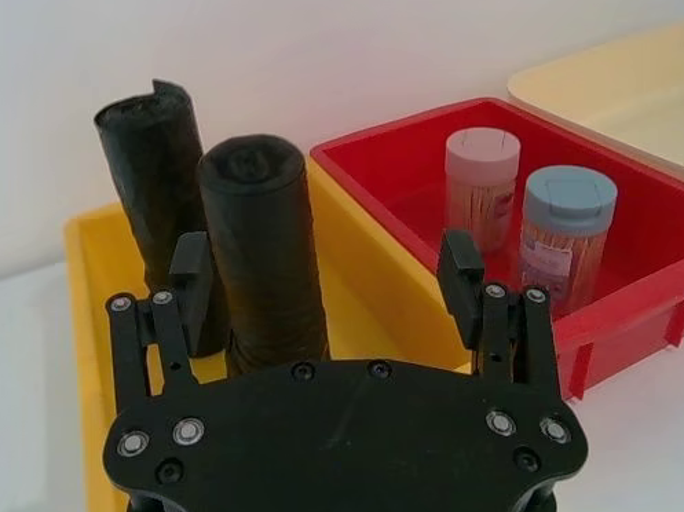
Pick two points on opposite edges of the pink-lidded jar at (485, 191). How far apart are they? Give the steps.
Actual span ≈ 4.8 cm
Edges: (446, 187), (513, 195)
Span in the image = √((513 - 446)² + (195 - 187)²) = 67 px
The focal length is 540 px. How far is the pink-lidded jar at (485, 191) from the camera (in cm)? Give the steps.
Distance = focal length × actual span / span in the image = 540 × 4.8 / 67 = 38.7 cm
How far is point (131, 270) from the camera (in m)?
0.398
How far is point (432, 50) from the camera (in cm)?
50.1
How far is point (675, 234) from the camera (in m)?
0.342
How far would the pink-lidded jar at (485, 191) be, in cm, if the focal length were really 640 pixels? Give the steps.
Distance = focal length × actual span / span in the image = 640 × 4.8 / 67 = 45.9 cm
